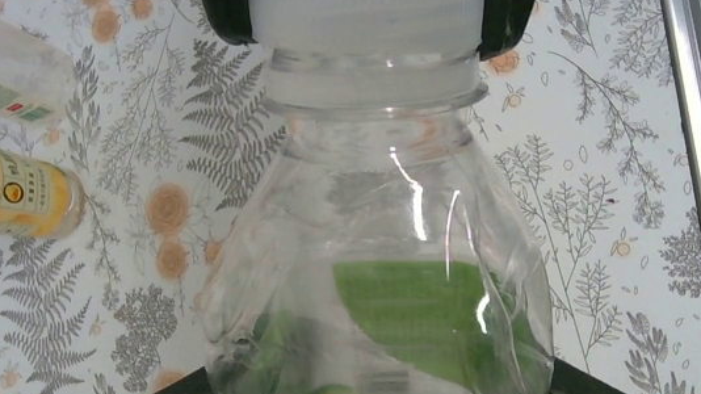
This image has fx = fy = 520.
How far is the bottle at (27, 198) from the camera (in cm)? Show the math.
Physical size ≈ 5.9 cm
Opposite edges: (24, 235), (31, 159)
Size in pixels = √((31 − 24)² + (235 − 159)²) = 76 px
Distance = focal length × physical size ÷ size in pixels = 520 × 5.9 ÷ 76 = 40.4 cm
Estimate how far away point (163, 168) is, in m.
0.411
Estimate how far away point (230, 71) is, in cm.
39.9
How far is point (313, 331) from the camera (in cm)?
7.3
